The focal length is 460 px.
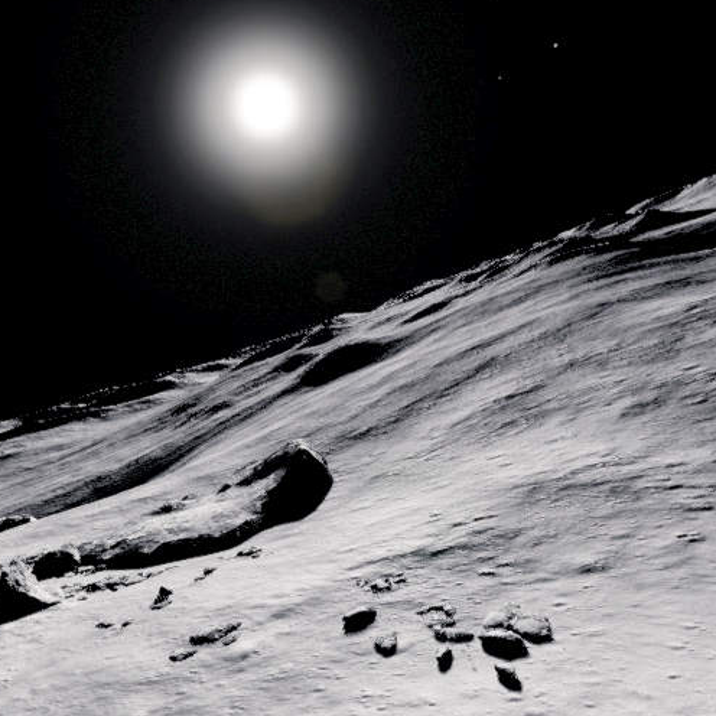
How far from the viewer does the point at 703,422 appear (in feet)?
103

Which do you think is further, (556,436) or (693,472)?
(556,436)

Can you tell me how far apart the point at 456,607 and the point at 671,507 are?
1156 centimetres

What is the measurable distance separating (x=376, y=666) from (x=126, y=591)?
20425 mm

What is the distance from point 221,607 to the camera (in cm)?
2248

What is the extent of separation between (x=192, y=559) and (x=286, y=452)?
65.8 ft

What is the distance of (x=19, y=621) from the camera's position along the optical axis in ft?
82.1

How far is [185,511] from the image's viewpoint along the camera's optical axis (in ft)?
165

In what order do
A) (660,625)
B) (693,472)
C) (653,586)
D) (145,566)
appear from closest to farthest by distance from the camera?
(660,625), (653,586), (693,472), (145,566)

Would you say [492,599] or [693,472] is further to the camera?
[693,472]

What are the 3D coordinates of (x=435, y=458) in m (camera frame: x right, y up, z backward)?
(7.51, -9.84, -45.97)

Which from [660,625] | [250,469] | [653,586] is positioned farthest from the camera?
[250,469]

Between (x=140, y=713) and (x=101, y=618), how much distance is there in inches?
433

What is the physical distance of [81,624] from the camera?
23.3 metres

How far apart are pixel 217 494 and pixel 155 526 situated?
1111cm

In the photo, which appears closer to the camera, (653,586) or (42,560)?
(653,586)

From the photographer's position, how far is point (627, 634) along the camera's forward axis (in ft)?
47.5

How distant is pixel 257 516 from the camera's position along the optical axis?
4229 centimetres

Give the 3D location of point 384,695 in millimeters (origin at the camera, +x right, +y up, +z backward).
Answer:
(739, -9567, -13596)

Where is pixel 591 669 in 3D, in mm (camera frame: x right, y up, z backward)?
(6363, -8511, -13207)

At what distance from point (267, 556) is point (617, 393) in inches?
1293

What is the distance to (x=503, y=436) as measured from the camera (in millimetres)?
43294

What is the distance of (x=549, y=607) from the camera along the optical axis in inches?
666
